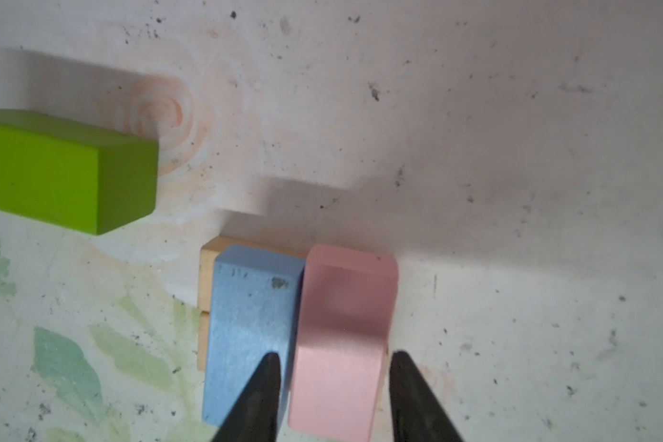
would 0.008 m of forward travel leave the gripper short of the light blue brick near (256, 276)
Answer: yes
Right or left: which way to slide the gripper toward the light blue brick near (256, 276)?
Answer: left
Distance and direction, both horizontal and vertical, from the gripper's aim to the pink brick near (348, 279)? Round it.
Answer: right 0.01 m and up 0.02 m
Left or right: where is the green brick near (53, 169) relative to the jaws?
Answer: left
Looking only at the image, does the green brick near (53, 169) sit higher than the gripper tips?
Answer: yes
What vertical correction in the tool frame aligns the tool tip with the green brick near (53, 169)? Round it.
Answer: up 0.05 m
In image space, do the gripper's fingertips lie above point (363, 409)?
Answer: yes
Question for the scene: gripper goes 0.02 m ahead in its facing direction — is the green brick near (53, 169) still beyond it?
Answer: yes
